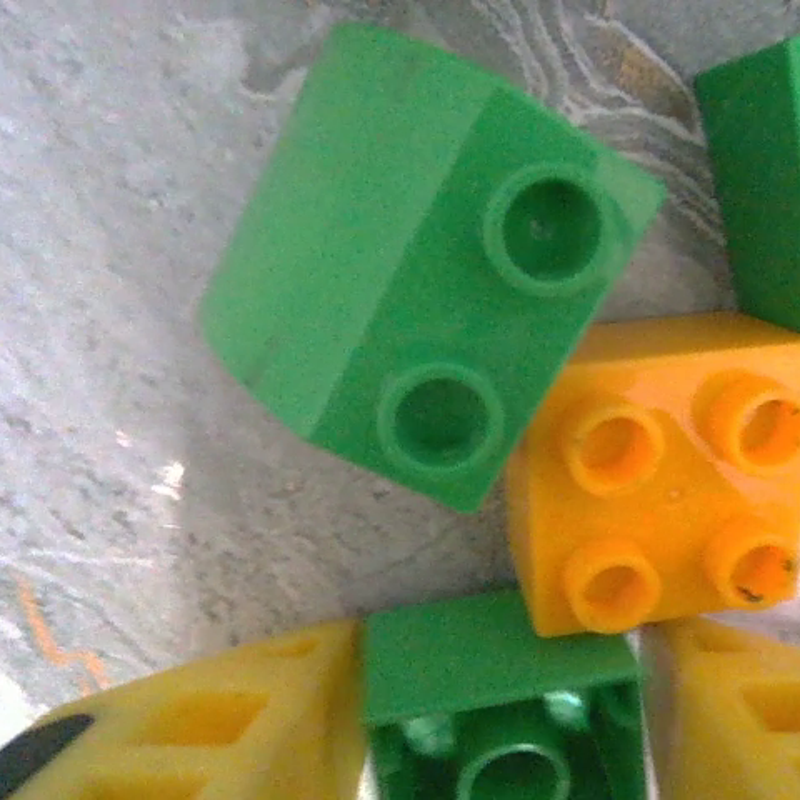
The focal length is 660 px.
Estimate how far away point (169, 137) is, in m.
0.070
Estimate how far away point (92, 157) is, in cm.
6.9
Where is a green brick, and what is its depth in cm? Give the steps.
Position in the image: (485, 709)
Opposite edges: (365, 695), (639, 695)
Apparent span = 639 − 365 = 274 px
Physical span ≈ 3.1 cm
Depth = focal length × physical span ÷ apparent span = 660 × 3.1 ÷ 274 = 7.5 cm
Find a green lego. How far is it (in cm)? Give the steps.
Position in the image: (434, 240)
Opposite edges: (306, 437), (514, 89)
Apparent span = √((514 − 306)² + (437 − 89)²) = 405 px
Physical span ≈ 3.0 cm
Depth = focal length × physical span ÷ apparent span = 660 × 3.0 ÷ 405 = 4.9 cm
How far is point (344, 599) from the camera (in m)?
0.089
